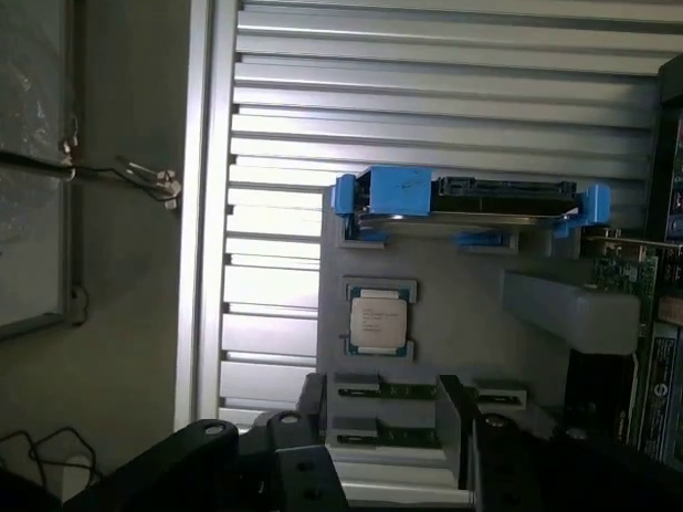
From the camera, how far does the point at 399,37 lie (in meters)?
0.342

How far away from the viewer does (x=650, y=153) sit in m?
0.336

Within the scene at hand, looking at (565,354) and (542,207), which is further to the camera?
(565,354)

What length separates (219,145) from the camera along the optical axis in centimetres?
35.0

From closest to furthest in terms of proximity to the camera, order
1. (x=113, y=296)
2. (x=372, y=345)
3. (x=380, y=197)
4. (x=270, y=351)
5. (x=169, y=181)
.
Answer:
(x=380, y=197) → (x=372, y=345) → (x=270, y=351) → (x=169, y=181) → (x=113, y=296)

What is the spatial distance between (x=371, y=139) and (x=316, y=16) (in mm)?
106

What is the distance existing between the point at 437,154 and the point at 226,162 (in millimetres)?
168

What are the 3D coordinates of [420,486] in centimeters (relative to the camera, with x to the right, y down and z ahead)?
(6.4, 18.7, 34.7)

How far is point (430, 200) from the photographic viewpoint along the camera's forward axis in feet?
0.617

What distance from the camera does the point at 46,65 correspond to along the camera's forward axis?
104.1 centimetres

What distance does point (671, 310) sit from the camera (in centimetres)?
30.6

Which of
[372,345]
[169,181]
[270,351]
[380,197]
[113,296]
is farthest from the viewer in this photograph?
[113,296]

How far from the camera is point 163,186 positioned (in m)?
1.136

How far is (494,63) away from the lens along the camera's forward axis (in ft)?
1.116

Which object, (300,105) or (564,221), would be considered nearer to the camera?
(564,221)

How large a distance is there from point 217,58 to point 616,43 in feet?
1.025

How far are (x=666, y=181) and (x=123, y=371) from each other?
1.293 m

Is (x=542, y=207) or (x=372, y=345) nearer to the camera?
(x=542, y=207)

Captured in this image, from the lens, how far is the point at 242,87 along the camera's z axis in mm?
348

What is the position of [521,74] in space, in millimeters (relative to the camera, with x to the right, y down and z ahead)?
(141, -142, 340)

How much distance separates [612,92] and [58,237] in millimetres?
1208

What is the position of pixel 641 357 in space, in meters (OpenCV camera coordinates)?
(0.186, 0.063, 0.264)

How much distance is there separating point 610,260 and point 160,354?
3.833 feet
